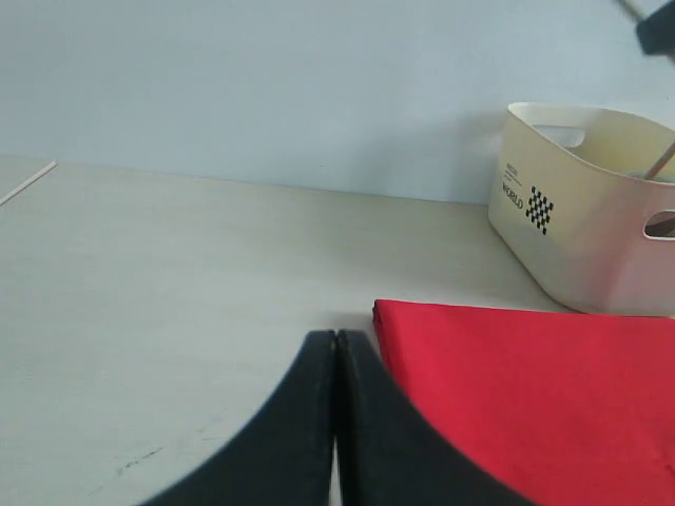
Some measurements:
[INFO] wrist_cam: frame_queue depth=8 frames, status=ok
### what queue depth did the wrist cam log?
8 frames

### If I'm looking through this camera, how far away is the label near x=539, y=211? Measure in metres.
0.523 metres

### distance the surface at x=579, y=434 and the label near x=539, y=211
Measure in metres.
0.232 metres

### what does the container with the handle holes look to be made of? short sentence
It looks like it's made of plastic.

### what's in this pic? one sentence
A red cloth and a cream bin with oval handle holes sit on a pale tabletop against a plain wall, with dark gripper fingers at the bottom.

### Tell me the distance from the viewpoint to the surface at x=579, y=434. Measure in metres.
0.357 metres

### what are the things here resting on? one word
Table

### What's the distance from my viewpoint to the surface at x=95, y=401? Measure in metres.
0.352 metres

